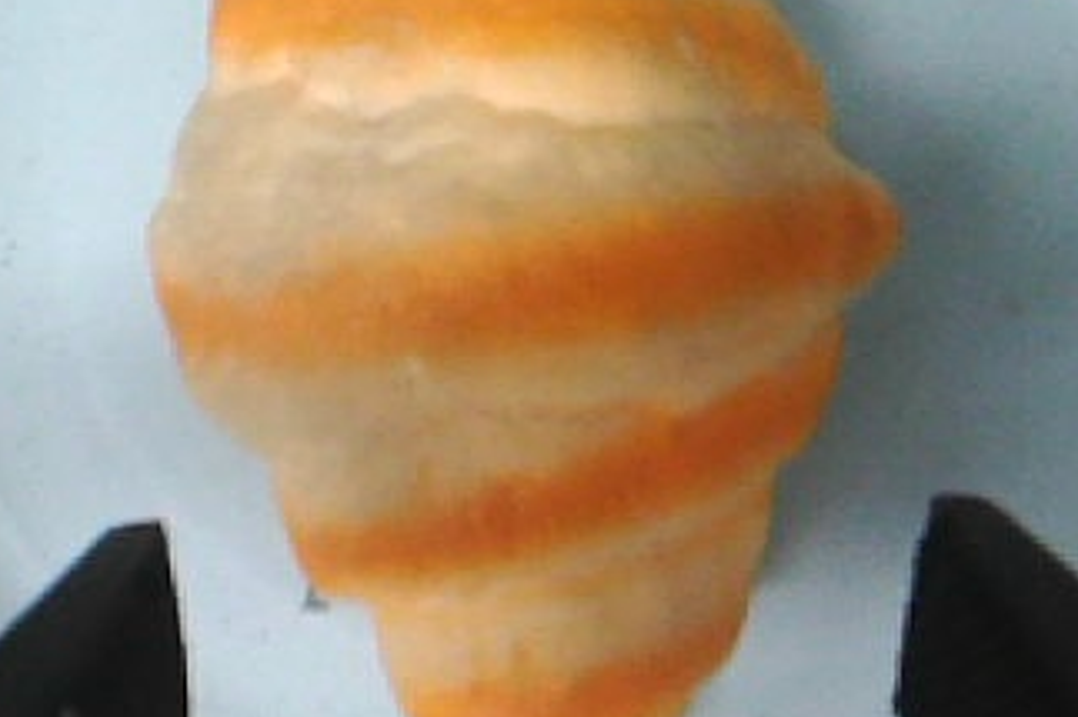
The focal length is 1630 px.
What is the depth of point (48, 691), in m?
0.088
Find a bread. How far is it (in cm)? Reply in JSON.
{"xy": [518, 231], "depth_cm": 16.0}
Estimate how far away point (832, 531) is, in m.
0.207
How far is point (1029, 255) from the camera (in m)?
0.210
